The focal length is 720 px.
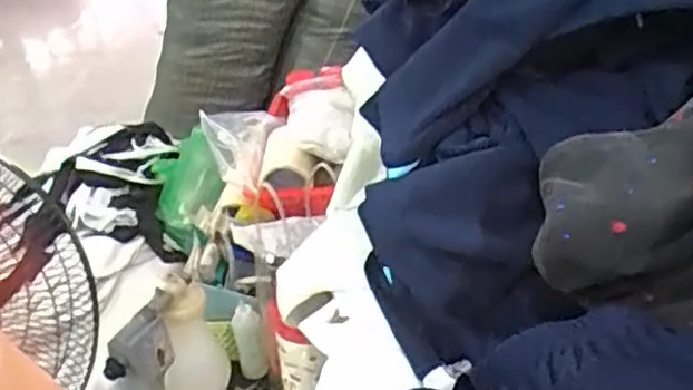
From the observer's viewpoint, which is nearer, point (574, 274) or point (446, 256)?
point (574, 274)

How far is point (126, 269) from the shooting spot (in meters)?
1.467

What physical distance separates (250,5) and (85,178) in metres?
1.079

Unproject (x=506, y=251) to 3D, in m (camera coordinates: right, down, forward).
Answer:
(0.107, 0.038, 0.482)

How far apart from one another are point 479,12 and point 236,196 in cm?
82.2

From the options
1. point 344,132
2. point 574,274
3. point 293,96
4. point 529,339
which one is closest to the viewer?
point 529,339

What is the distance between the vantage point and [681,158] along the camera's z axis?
377 mm

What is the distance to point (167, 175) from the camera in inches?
63.07

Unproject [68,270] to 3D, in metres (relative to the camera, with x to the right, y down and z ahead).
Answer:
(-0.325, 0.088, 0.845)

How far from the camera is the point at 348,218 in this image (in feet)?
2.112

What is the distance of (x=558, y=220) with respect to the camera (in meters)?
0.369

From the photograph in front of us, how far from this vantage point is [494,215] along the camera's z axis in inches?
19.43

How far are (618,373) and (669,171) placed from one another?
5.60 inches

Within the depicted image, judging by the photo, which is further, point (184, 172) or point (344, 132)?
point (184, 172)

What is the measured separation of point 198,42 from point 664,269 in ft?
7.425

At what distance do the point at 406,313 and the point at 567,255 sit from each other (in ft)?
0.569

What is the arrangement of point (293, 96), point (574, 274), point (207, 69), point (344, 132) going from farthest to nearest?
1. point (207, 69)
2. point (293, 96)
3. point (344, 132)
4. point (574, 274)

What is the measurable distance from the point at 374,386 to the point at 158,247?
3.554ft

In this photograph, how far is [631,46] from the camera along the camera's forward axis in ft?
1.633

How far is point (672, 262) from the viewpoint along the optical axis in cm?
36.0

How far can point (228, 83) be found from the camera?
2444 mm

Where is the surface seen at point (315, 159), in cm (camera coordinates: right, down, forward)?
(-5.4, -6.2, 128.2)

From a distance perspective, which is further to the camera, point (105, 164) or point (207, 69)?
point (207, 69)
